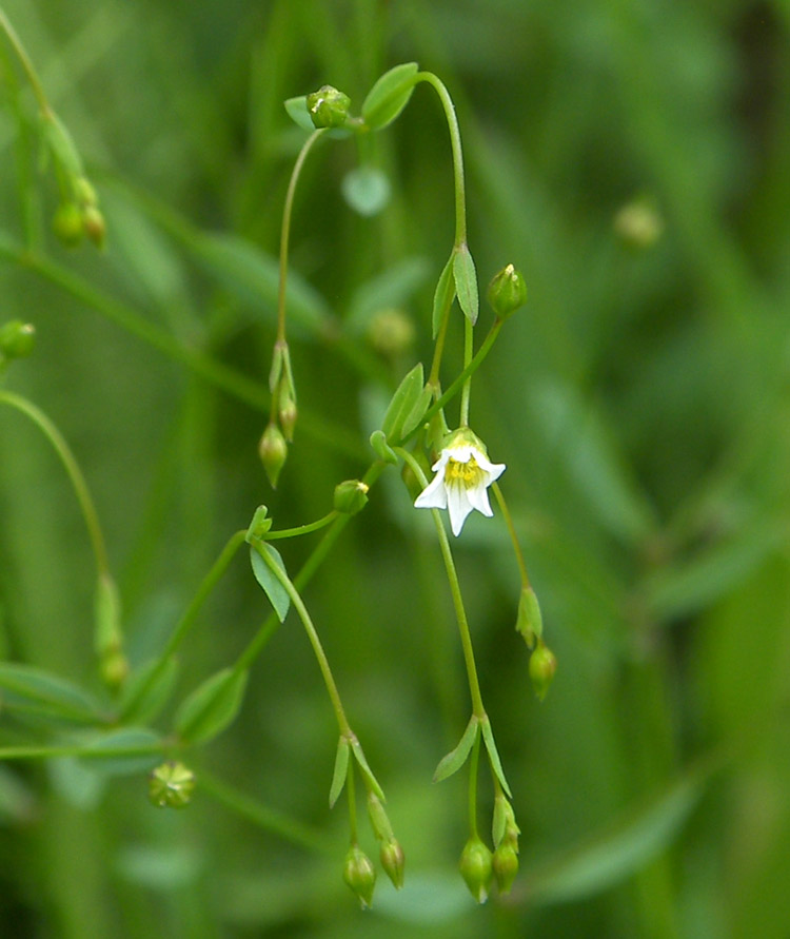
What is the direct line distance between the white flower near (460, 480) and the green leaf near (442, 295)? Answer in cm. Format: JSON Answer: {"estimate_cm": 1.1}
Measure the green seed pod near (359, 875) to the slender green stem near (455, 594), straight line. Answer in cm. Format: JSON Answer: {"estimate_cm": 1.7}
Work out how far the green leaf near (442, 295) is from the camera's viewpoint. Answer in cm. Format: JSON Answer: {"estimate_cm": 9.8}
